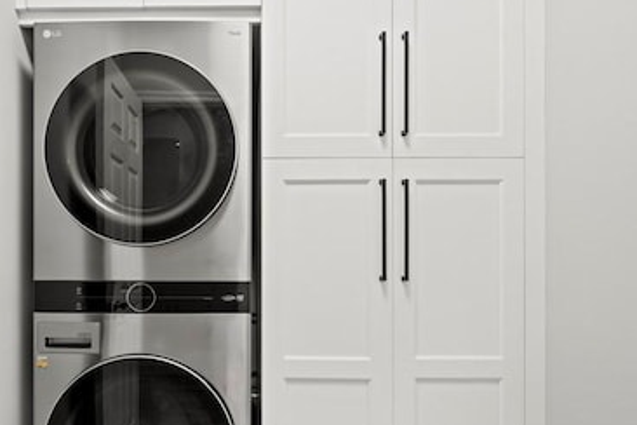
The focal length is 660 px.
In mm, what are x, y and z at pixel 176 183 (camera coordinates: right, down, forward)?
(-405, -82, 1855)

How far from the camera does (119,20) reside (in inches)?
76.3

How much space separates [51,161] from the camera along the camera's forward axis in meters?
1.84

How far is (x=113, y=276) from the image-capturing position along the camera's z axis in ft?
5.96

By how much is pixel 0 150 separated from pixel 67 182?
0.20 meters

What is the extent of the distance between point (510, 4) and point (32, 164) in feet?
4.91

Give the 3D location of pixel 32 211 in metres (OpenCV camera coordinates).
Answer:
(-0.88, -0.01, 1.95)

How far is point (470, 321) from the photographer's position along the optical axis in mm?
1967

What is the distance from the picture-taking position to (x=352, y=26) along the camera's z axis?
6.58ft

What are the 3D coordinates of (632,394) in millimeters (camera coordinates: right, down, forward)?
(700, 413, 1561)

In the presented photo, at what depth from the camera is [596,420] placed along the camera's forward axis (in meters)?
1.70

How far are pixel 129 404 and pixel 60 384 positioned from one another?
0.21 m

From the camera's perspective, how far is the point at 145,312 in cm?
181

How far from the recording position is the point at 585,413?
1750 mm

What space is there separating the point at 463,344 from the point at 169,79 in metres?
1.14

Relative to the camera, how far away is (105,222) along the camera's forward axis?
1828 millimetres

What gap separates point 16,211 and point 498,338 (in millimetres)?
1445

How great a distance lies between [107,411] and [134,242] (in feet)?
1.61
